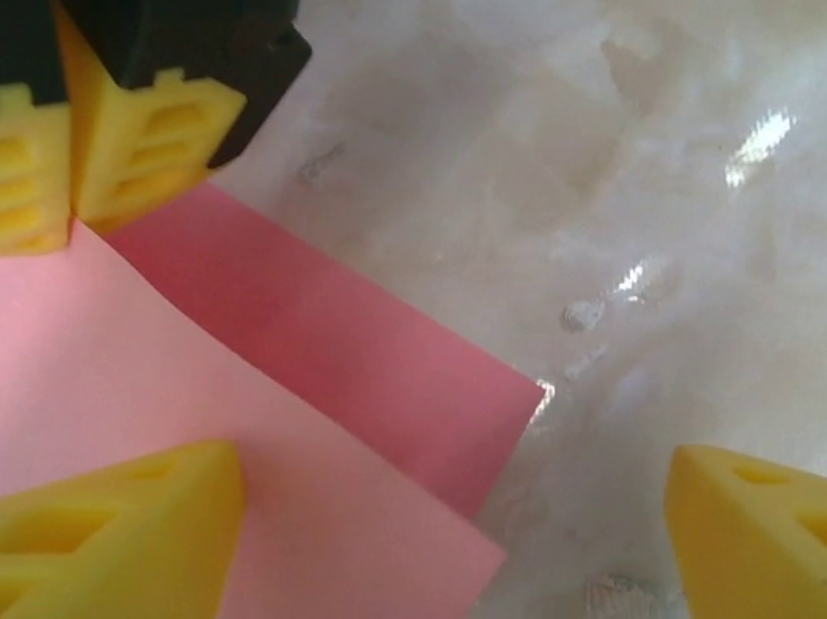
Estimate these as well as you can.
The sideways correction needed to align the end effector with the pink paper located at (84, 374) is sixty-three millimetres left.
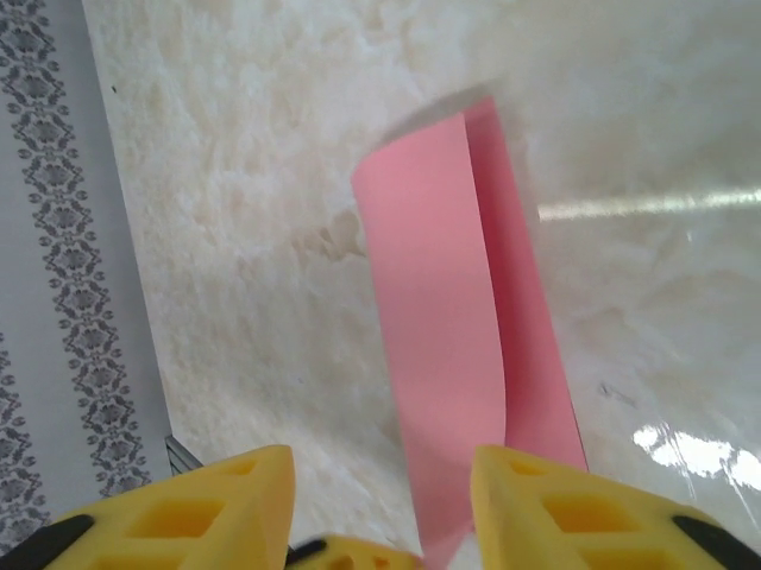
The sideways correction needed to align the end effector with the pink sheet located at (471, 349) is thirty-nine millimetres right.
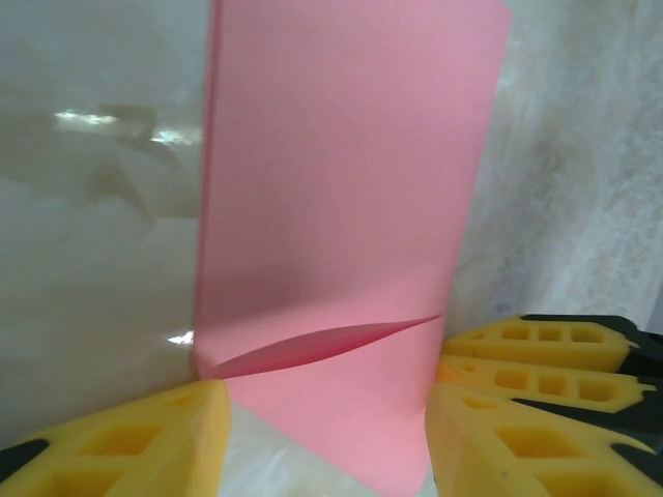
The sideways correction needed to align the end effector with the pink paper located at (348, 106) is five millimetres right.
